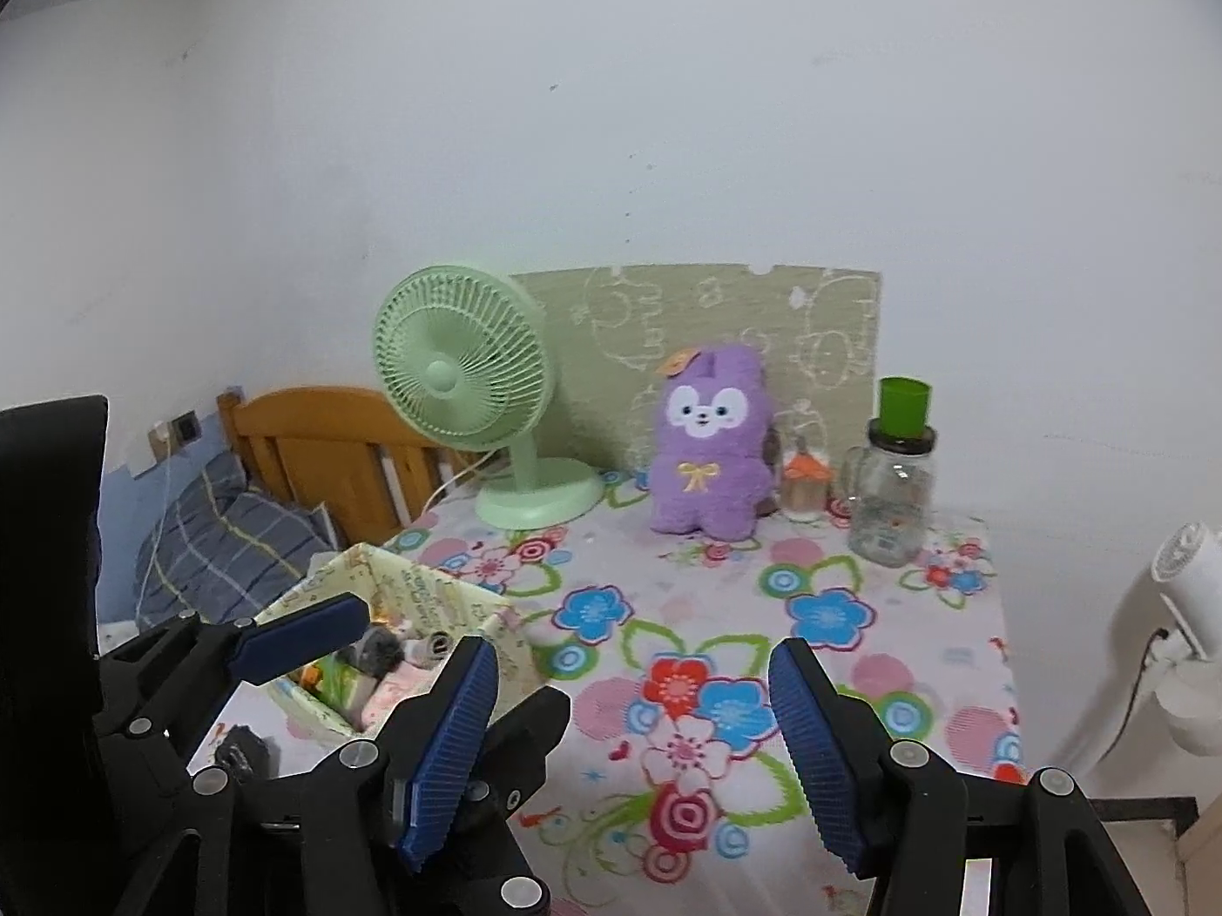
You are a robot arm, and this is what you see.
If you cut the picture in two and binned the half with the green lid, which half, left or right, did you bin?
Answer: Right
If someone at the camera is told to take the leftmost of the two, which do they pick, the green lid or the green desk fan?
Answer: The green desk fan
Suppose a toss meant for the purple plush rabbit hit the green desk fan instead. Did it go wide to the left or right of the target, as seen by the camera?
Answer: Left
